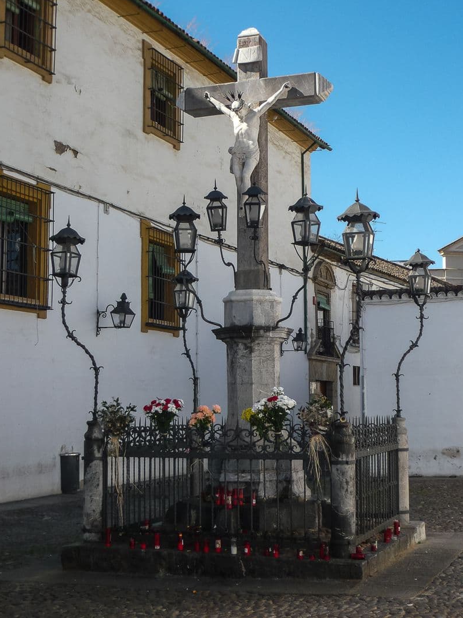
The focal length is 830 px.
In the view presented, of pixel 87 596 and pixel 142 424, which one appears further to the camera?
pixel 142 424

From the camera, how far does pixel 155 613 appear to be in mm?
5183

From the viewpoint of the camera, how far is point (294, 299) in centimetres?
703

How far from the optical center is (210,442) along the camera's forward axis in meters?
6.66

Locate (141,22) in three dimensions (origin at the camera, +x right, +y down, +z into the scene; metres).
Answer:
(-1.57, -5.01, 14.51)

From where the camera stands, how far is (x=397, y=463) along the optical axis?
806cm

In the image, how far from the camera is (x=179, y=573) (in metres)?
6.20

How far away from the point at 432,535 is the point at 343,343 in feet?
54.9

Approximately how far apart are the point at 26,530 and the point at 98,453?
2699mm

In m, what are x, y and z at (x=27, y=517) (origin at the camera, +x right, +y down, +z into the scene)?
(-2.40, 2.46, 9.72)

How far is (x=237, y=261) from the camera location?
763 centimetres

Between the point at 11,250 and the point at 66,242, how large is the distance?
13.0 feet

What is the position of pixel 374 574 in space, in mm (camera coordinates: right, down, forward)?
(1061, 1969, 6117)

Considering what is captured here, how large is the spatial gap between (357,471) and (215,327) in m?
11.6

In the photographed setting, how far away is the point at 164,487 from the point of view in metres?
6.91

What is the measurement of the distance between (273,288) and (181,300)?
8.09 metres

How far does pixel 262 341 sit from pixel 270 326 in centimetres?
16

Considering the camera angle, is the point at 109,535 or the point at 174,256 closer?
the point at 109,535

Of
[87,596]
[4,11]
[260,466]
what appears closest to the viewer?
[87,596]

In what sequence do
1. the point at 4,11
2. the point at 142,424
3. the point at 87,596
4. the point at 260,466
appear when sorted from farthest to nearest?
the point at 142,424 → the point at 4,11 → the point at 260,466 → the point at 87,596

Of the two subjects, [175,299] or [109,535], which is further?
[175,299]

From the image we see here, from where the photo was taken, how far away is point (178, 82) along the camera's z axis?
15705mm

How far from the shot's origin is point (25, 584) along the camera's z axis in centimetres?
603
